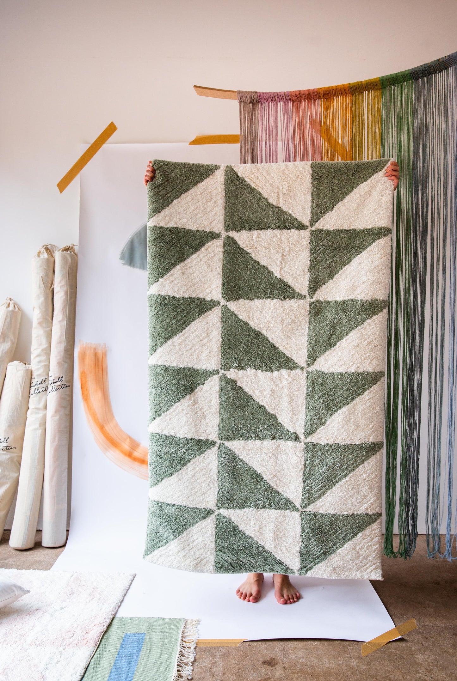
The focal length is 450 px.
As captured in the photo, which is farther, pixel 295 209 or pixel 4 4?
pixel 4 4

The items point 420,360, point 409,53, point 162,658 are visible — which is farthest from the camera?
point 409,53

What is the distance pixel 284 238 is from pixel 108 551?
55.9 inches

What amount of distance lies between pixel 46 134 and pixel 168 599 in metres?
1.97

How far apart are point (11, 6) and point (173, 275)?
1.60 meters

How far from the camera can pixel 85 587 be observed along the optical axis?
1.57 meters

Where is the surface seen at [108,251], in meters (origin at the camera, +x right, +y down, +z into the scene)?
(-0.53, -0.39, 2.00)

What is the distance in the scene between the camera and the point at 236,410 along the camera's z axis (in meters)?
1.42

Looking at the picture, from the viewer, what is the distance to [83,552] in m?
1.84

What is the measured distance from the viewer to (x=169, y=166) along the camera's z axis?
1.47 m

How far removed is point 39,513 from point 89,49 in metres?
2.07

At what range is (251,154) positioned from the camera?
1664 mm

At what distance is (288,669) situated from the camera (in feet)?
3.99

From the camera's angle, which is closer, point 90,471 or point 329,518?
point 329,518

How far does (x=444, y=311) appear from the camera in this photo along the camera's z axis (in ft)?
5.50

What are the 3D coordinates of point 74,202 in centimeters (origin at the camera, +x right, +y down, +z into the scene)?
(-70, -63, 206)

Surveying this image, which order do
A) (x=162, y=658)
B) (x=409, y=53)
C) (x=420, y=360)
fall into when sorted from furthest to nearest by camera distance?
(x=409, y=53) > (x=420, y=360) > (x=162, y=658)

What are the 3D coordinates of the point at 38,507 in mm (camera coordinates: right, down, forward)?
(-816, 716, 1953)

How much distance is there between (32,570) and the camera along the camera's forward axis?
5.50 ft

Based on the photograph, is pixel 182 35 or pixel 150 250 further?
pixel 182 35

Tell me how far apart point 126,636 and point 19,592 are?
0.39 meters

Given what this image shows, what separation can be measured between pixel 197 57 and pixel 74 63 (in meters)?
0.55

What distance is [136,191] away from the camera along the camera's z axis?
1.99 m
